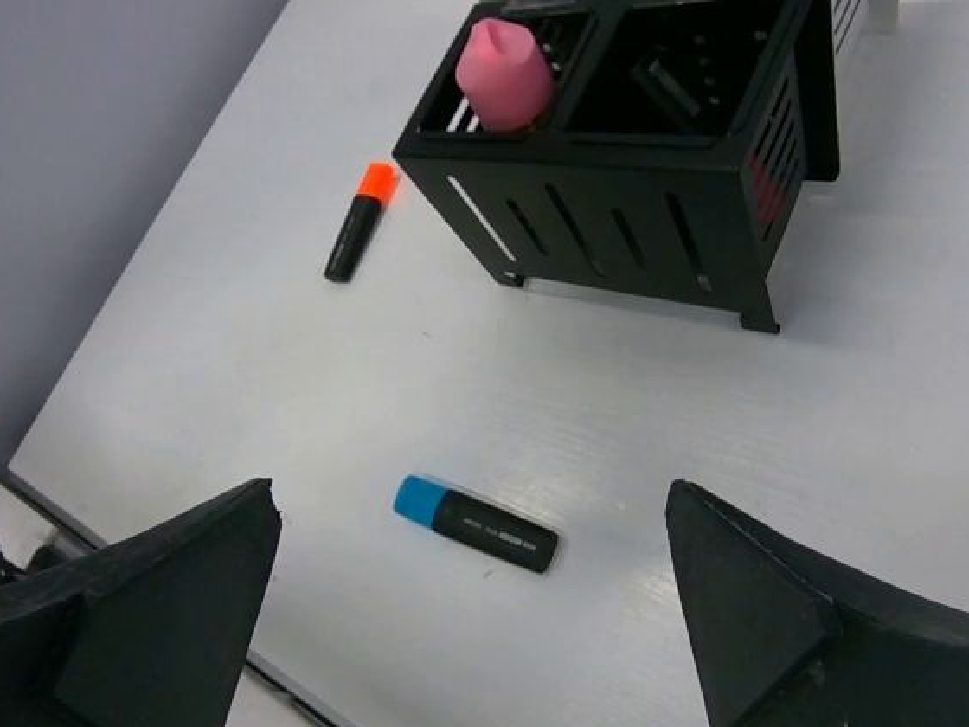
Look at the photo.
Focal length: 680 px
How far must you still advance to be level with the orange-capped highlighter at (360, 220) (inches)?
Projected onto the approach axis, the distance from the fingertips to the orange-capped highlighter at (360, 220) comes to 14.9 in.
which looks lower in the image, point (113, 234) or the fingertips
The fingertips are lower in the image.
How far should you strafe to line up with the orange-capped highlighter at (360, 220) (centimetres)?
The lateral offset of the orange-capped highlighter at (360, 220) from the gripper fingertips is 10.4 cm left.
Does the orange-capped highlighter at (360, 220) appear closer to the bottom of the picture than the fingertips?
No.
